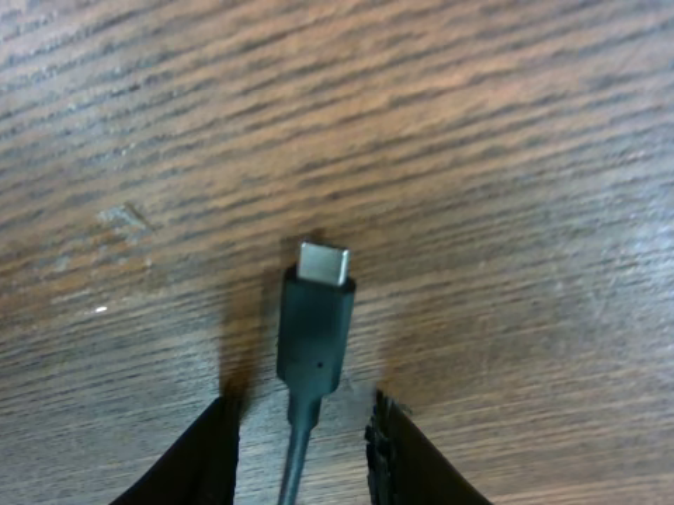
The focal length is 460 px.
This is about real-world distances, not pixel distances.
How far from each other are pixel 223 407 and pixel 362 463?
3.8 centimetres

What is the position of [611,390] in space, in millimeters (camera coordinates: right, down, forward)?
(53, 27, 93)

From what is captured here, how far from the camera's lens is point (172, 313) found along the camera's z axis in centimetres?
8.4

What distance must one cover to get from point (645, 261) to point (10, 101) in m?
0.10

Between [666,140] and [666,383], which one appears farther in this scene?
[666,383]

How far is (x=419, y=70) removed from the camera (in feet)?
0.21

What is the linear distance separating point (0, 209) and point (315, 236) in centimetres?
5.4

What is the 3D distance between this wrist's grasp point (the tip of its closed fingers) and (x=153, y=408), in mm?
32

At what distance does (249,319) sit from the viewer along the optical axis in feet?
0.28

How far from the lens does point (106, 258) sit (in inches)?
3.07

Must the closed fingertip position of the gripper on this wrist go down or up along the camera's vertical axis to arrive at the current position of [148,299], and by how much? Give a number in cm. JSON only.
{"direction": "up", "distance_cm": 2.6}

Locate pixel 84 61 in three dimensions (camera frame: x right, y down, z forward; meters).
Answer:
(-0.037, -0.028, 0.063)

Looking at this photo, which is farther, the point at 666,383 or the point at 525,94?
the point at 666,383

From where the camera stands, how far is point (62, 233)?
2.98 inches

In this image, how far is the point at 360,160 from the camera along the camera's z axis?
70mm

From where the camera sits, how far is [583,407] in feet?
0.31

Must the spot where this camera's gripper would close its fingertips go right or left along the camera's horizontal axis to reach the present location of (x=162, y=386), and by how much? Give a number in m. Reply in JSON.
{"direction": "left", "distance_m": 0.029}

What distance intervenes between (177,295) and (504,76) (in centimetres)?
6.4

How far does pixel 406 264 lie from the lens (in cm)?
7.9

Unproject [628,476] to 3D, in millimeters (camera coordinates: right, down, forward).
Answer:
(64, 49, 104)

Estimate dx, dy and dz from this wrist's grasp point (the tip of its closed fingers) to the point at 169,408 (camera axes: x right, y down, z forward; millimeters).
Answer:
(-29, -1, 1)

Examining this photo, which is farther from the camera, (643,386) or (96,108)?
(643,386)

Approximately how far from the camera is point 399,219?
0.07 m

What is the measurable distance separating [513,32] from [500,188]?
0.02m
